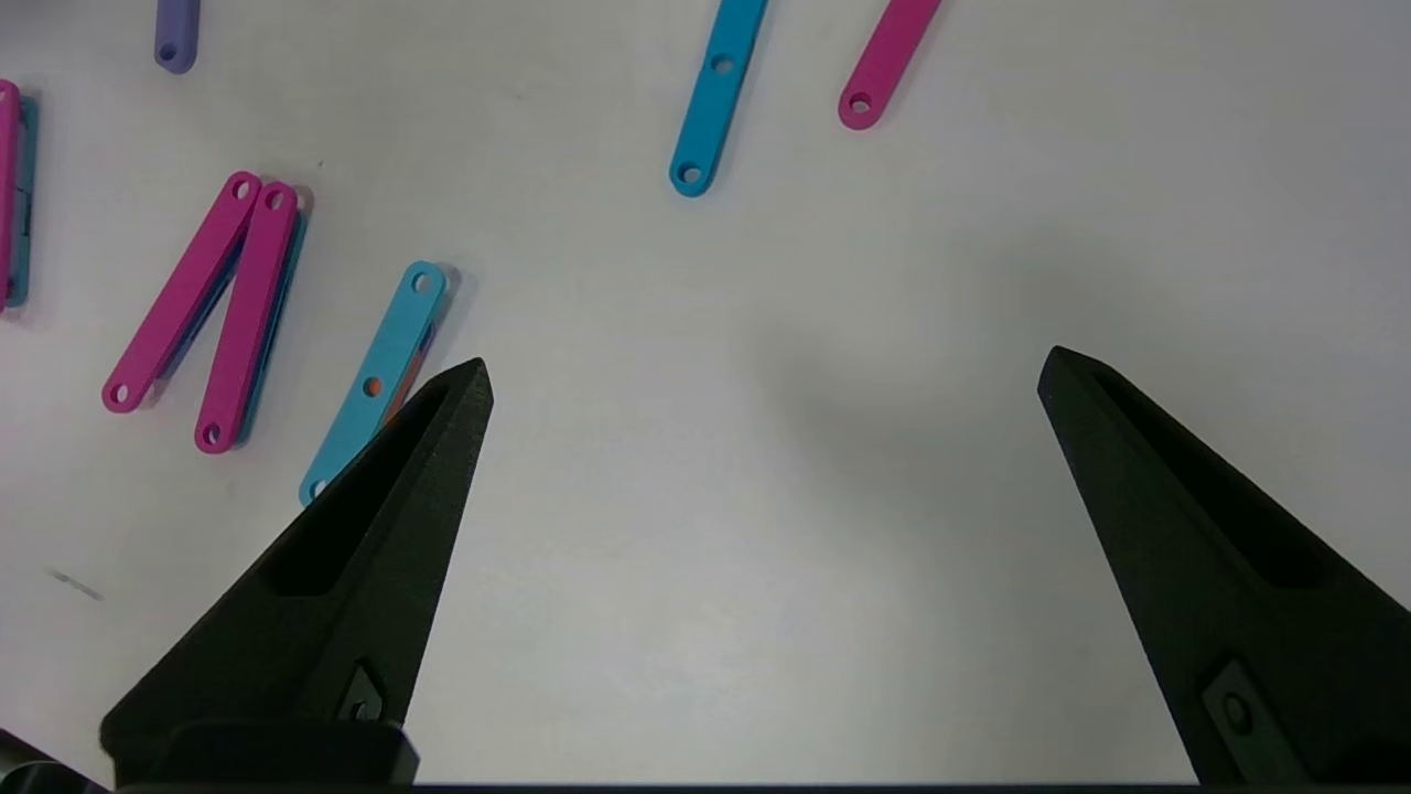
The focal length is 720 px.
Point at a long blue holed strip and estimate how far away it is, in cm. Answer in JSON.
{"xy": [702, 111], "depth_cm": 30.5}
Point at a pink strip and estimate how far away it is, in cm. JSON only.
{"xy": [173, 310], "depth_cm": 33.4}
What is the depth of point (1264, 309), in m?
0.262
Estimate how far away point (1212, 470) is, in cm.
8.9
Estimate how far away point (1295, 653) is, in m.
0.069
